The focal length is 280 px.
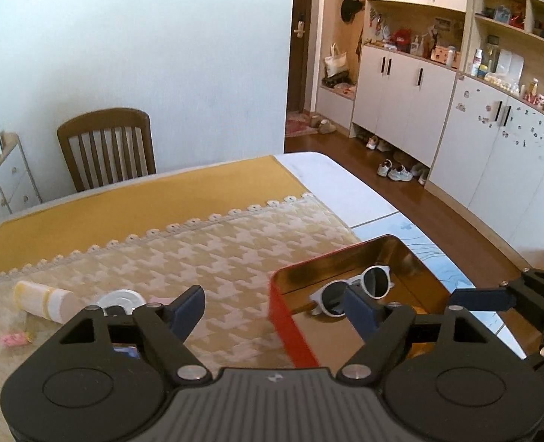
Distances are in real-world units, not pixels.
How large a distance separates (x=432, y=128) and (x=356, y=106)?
87.2cm

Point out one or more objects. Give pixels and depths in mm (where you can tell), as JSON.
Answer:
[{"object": "yellow cloth", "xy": [146, 198], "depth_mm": 487}, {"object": "cream tube", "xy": [43, 299], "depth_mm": 252}, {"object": "houndstooth runner", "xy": [210, 250], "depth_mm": 397}, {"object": "pink wrapper", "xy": [14, 338]}, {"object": "red tin box", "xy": [291, 321], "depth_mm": 249}, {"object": "white round lid", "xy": [122, 300], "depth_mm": 291}]

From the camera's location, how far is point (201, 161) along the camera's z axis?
129.9cm

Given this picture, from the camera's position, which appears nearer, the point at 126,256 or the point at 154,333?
the point at 154,333

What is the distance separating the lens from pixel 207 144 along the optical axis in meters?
1.26

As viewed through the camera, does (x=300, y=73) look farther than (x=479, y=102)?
Yes

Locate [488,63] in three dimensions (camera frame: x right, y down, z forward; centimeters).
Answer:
(151.7, -111.6, 127.9)

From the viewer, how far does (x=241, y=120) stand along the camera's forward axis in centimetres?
126.8

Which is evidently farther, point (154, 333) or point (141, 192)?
point (141, 192)

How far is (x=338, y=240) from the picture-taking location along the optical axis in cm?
42.4

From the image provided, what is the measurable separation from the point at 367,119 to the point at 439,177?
0.89 meters

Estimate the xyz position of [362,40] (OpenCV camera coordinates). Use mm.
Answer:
(805, -1620, 2035)

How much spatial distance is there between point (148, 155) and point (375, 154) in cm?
204.4

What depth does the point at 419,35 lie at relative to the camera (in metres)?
1.77

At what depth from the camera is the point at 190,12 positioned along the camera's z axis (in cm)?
85.3

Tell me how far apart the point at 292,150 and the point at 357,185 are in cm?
188.5

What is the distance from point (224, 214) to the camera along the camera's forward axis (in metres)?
0.46

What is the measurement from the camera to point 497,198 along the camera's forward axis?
139.5 cm
